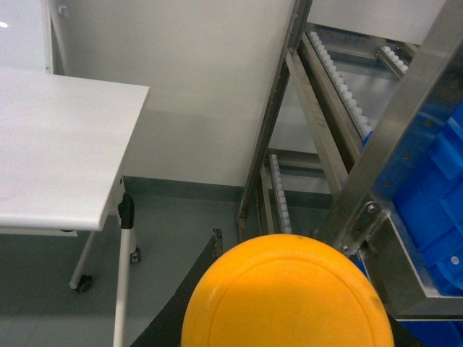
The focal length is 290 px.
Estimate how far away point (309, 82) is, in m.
0.779
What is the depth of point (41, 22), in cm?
70.9
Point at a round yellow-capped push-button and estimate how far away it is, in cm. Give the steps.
Pixel: (286, 293)
Edge pixels: (194, 290), (375, 290)
Size in the image = 375 − 194 = 181 px
Actual size ≈ 4.1 cm
Depth = focal length × actual size / size in the image = 290 × 4.1 / 181 = 6.6 cm
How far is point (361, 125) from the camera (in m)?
0.673
